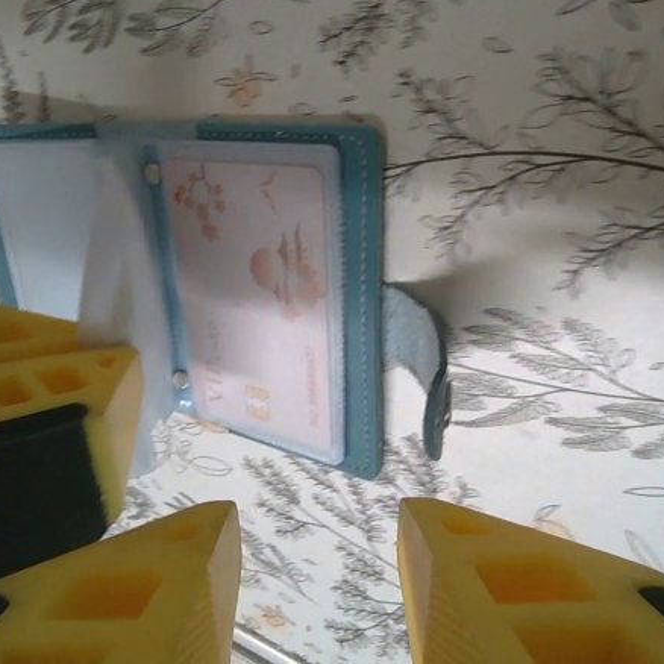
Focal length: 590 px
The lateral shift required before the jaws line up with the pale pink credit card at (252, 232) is 2 centimeters to the left.
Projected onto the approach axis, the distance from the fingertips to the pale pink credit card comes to 9 centimeters.
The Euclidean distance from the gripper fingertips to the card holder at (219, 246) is 10 centimeters.
